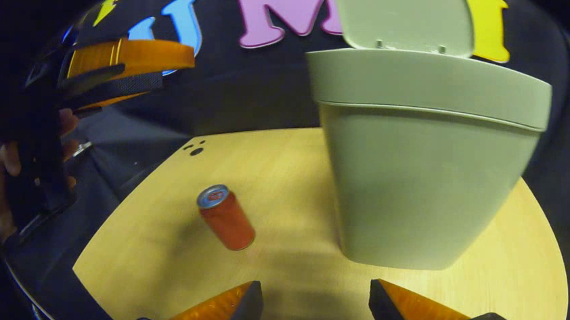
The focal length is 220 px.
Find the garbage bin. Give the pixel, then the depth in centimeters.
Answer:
[420,168], 13.9 centimeters

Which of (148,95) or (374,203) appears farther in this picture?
(148,95)

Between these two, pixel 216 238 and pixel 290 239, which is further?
pixel 216 238

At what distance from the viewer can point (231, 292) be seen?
4.45 inches

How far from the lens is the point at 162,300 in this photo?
0.255 metres

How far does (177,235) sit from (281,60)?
51.7 cm

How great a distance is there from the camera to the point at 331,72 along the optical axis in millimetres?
126

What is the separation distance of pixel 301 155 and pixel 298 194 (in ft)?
0.514

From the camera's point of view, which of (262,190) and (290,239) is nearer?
(290,239)

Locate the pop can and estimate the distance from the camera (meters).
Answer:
(226, 217), 0.286 meters

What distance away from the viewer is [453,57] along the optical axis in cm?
8.3

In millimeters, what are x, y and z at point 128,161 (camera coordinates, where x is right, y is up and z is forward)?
(-729, 31, 825)

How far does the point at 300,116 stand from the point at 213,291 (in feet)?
1.831

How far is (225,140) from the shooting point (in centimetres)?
76.5

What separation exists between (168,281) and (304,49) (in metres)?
0.619

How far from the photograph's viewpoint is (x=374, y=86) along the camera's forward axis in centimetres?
11.8

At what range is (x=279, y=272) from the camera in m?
0.273

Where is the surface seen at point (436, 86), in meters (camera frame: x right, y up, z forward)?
(0.086, 0.055, 0.099)

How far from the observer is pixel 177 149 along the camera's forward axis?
2.778 feet
